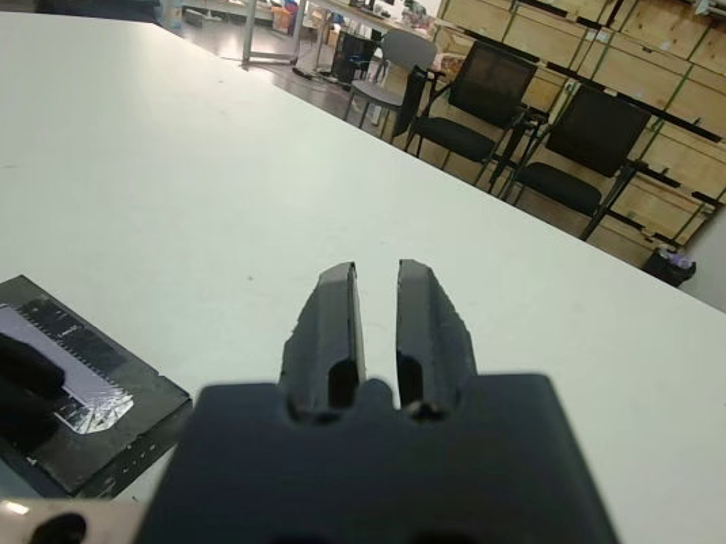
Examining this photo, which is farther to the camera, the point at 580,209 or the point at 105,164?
the point at 580,209

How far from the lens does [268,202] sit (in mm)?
394

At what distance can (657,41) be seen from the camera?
217.0 centimetres

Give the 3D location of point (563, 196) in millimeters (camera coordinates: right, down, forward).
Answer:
(1071, -405, 2114)

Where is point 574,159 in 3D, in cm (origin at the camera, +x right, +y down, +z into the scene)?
(120.7, -64.2, 226.6)

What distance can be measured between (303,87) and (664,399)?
11.744 feet

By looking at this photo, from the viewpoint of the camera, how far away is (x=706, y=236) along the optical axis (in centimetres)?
207.9

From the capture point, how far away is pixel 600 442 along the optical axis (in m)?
0.256

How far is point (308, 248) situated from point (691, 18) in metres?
2.822

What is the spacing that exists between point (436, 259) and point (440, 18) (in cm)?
308.6

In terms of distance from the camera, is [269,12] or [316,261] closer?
[316,261]

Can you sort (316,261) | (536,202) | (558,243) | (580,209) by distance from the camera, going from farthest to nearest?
(536,202) → (580,209) → (558,243) → (316,261)

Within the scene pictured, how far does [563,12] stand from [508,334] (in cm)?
287.1

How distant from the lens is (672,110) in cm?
208.1

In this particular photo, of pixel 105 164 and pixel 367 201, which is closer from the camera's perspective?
pixel 105 164

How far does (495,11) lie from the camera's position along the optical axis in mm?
2656

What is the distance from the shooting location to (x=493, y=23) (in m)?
2.680

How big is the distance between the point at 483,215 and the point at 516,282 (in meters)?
0.150

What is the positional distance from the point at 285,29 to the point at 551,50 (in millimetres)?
2765

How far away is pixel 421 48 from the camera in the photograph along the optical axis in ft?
7.967

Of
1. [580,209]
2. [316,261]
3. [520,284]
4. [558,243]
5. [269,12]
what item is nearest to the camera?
[316,261]

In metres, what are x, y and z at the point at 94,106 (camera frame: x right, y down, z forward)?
(-0.290, -0.179, 0.455)

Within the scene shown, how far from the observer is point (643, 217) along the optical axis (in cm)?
224.1
